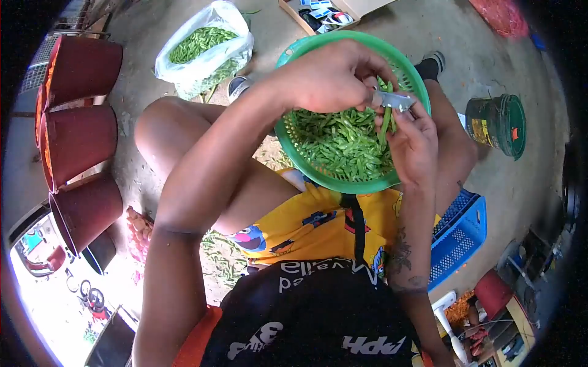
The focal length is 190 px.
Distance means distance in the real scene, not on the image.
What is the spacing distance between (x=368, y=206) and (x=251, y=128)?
0.338 m

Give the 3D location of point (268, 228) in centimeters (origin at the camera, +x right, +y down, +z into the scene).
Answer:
(-4.2, 7.5, 33.3)

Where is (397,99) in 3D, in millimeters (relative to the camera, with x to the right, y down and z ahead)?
(129, -106, 185)

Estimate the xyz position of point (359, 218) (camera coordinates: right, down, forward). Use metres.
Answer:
(0.142, 0.067, 0.371)

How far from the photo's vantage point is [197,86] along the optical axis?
22.84 inches

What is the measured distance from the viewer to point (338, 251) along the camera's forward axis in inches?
12.60

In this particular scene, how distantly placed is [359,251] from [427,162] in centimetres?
22.2

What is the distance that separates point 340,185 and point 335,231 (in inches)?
3.55

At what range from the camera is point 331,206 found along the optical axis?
0.431 meters

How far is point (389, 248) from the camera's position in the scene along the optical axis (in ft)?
1.075

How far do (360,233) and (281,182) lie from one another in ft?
0.650

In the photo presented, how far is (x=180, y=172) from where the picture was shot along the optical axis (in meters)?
0.195

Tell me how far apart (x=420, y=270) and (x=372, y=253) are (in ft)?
0.366

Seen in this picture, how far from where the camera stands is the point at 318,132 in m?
0.359

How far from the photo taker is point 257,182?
350 millimetres

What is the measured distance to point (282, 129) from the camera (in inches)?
12.45

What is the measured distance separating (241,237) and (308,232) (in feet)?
0.417

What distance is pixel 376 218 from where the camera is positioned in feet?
1.254
